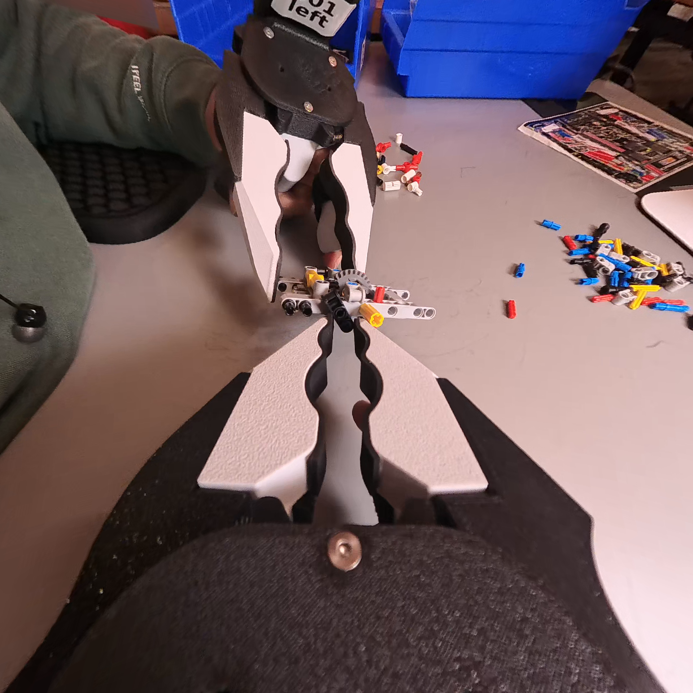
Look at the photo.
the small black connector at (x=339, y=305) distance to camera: 6 in.
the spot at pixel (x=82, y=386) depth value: 7 in.
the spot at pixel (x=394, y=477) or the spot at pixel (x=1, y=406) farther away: The spot at pixel (x=1, y=406).
